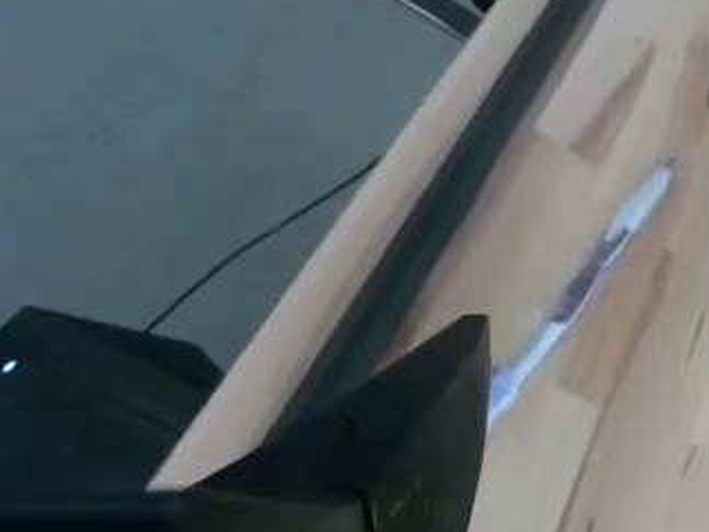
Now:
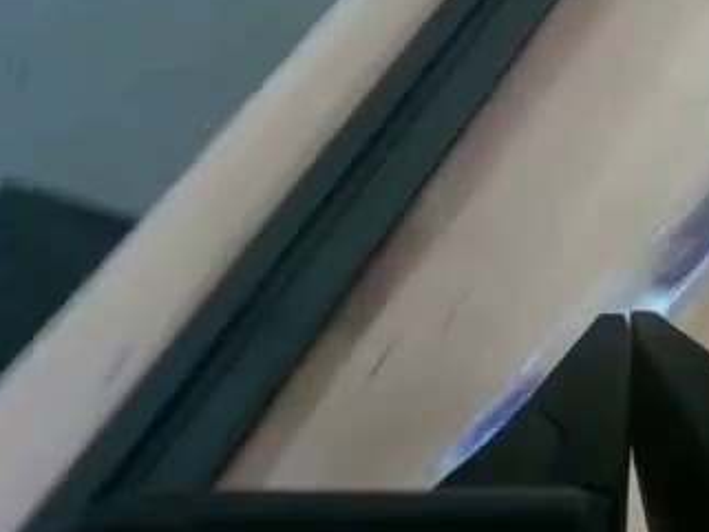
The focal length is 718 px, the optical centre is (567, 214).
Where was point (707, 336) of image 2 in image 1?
[584, 348]
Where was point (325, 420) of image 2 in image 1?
hidden
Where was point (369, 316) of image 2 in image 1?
[405, 344]
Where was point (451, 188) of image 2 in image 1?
[441, 275]
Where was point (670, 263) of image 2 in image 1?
[562, 308]
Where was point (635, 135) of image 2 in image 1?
[538, 240]
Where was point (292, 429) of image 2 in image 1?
hidden
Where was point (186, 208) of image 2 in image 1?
[307, 292]
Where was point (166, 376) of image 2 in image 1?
[316, 371]
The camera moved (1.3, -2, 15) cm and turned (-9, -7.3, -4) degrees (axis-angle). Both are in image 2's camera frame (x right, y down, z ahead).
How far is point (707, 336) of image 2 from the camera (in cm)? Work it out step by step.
Same point in image 1: (584, 348)
Lens distortion: small
Without the rotation = (584, 348) rotated by (9, 7.3, 4) degrees = (670, 238)
Parallax in y = 238 - 336 = -98 px
Pixels from centre = 238 - 214 = 24 px
Depth = (focal length · move down - pixels from centre · move ahead) / parallax = (718 · (-2) - 24 · 15) / (-98) = (-1436 - 360) / (-98) = -1796 / (-98) = 18.3 cm
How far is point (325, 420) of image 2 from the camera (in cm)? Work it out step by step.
Same point in image 1: hidden, so can't triangulate
Depth by eye ≈ 14.9 cm
